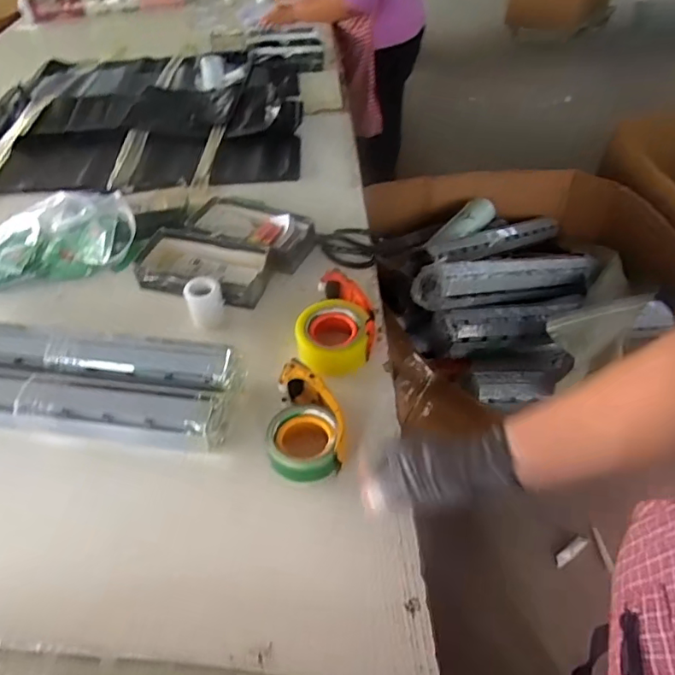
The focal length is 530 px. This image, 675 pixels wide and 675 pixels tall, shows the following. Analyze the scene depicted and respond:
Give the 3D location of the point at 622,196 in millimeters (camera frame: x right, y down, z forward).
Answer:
(844, -419, 1570)

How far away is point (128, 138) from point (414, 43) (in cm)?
144.7

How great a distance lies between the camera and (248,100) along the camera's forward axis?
1412 mm

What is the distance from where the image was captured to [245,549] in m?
0.601

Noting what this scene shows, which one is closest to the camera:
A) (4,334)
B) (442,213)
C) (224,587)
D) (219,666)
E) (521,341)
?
(219,666)

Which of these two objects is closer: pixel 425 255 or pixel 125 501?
pixel 125 501

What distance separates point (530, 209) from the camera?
1.786 metres

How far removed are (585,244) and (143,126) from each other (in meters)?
1.296

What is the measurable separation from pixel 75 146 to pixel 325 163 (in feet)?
2.162

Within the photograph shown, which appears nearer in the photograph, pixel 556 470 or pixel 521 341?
pixel 556 470

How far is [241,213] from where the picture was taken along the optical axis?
101.8 cm

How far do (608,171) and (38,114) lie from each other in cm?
187.2

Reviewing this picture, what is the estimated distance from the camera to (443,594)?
1428mm

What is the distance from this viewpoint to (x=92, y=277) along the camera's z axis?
0.932 meters

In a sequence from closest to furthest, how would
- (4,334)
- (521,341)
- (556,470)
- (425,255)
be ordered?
(556,470) → (4,334) → (521,341) → (425,255)

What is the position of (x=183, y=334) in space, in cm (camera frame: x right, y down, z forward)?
(-26.0, -0.5, 89.1)

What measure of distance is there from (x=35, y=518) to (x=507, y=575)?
48.85 inches

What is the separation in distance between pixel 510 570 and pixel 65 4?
261.6 cm

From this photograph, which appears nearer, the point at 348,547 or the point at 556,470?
the point at 556,470

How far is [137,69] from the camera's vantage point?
1721 mm

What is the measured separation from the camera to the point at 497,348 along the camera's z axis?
1203mm

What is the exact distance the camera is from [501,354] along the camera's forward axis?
122.4cm

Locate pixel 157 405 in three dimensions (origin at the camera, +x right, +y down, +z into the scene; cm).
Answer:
(-22.2, 8.4, 65.6)
